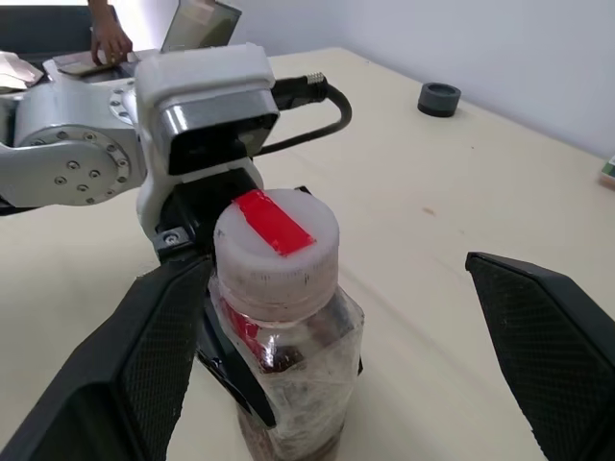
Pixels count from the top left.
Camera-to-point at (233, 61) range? 132 millimetres
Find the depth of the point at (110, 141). 207 millimetres
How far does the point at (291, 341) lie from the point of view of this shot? 127 millimetres
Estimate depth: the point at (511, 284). 83 millimetres
